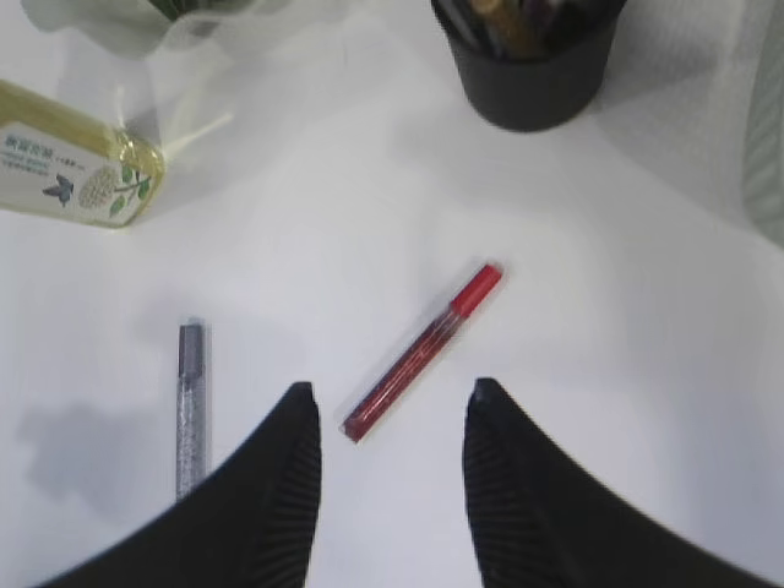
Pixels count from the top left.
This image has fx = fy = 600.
From the bottle, which vertical direction in the image leads to the silver glitter glue stick at (190, 406)? Say up or down. -> Down.
In comparison with the red glue stick at (423, 353), is the bottle positioned left or right in the photo? -> Left.
Is the silver glitter glue stick at (190, 406) to the left or right of the red glue stick at (423, 353) in the image? -> Left.
In this photo, which way must the red glue stick at (423, 353) travel vertically to reach the bottle: up or down? -> Up.
